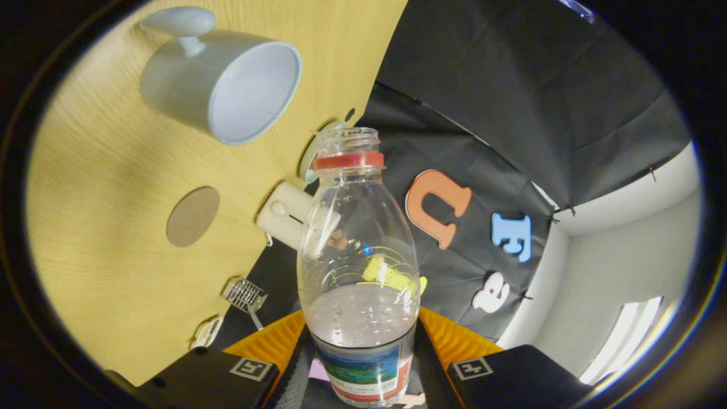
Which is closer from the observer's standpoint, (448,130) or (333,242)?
(333,242)

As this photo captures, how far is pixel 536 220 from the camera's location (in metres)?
1.206

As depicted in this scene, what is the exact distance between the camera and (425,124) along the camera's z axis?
1046 millimetres

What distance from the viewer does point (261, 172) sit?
0.451 m

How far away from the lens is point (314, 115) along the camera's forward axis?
53.0 centimetres

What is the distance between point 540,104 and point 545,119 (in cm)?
9.8

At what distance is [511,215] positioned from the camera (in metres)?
1.134

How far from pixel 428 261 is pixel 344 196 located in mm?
924

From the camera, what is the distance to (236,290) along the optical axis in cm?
52.1

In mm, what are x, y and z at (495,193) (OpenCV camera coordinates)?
(712, -78, 1107)

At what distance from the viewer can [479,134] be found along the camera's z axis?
3.493ft

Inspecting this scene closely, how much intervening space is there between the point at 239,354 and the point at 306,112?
1.739 feet

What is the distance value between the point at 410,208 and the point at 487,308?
2.572ft

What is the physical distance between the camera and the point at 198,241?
336mm

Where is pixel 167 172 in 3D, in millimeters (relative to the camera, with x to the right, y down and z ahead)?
(-240, -50, 206)

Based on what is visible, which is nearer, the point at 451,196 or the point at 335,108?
the point at 335,108
